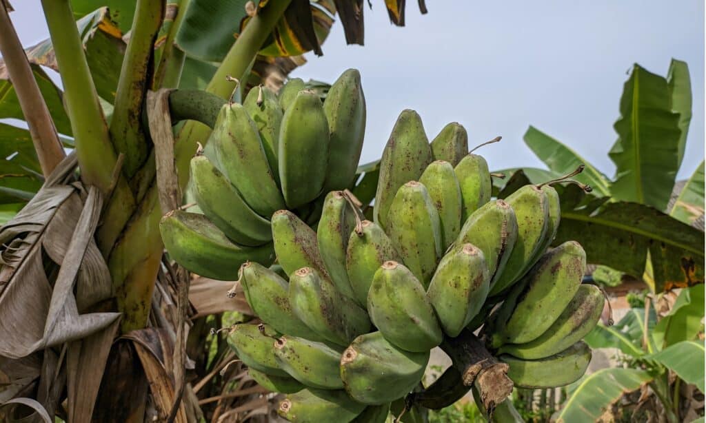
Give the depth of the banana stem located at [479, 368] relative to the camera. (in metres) I'd estimate 0.853 m.
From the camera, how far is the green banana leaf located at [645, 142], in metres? It's about 3.240 m away.
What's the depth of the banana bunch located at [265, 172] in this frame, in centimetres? Estimated at 101.2 cm.
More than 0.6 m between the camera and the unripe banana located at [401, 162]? Yes
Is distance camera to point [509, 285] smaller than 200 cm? Yes
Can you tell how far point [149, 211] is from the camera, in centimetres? 137.0 cm.
